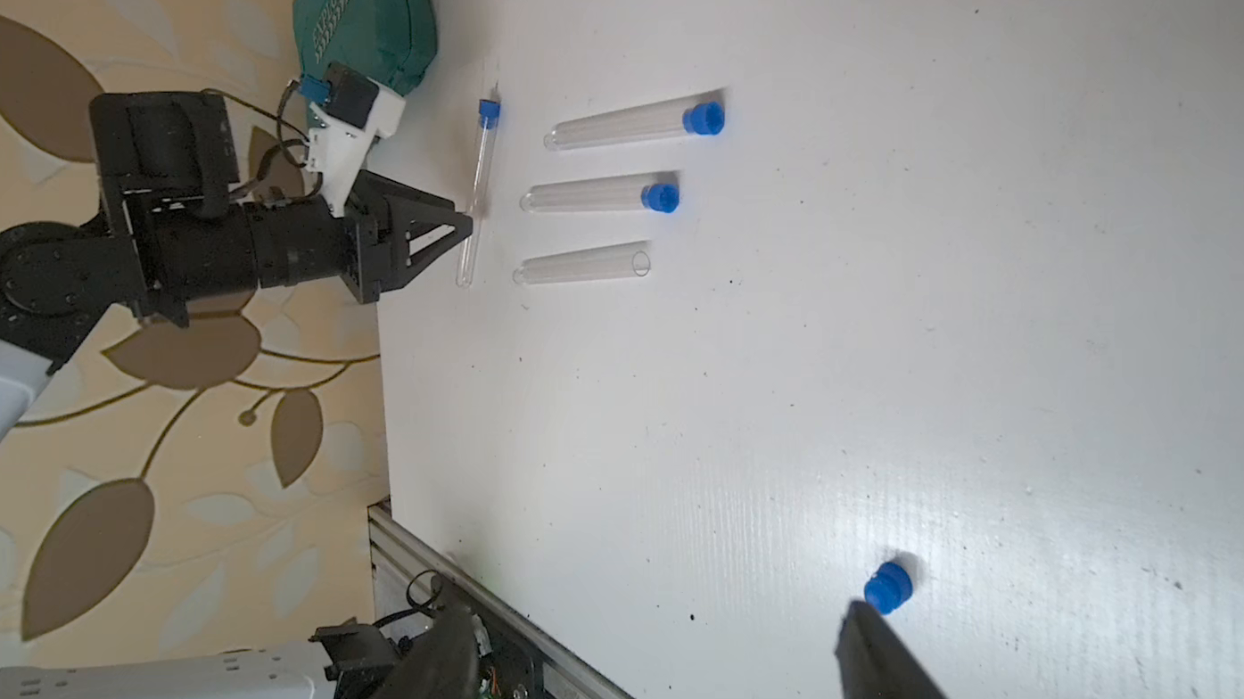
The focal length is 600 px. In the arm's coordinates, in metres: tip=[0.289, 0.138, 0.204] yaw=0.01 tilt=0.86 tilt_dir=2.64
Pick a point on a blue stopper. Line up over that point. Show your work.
Blue stopper: at (704, 121)
Where the gripper would land: (1010, 412)
Error right in the image ~ -0.144 m
Error up in the image ~ 0.120 m
Image right, in the arm's axes = (cos(yaw), sin(yaw)) = (cos(0.01), sin(0.01)) = (1.000, 0.010)
Image up, in the arm's axes = (-sin(yaw), cos(yaw)) = (-0.010, 1.000)
Move = error right * image right + error up * image up = -0.144 * (1.000, 0.010) + 0.120 * (-0.010, 1.000) = (-0.145, 0.119) m
Target = tip + move = (0.289, 0.138) + (-0.145, 0.119) = (0.144, 0.257) m
Distance to move = sqrt((-0.145)**2 + 0.119**2) = 0.188 m
Lined up to begin with (within 0.02 m)? 0.188 >= 0.02, so no
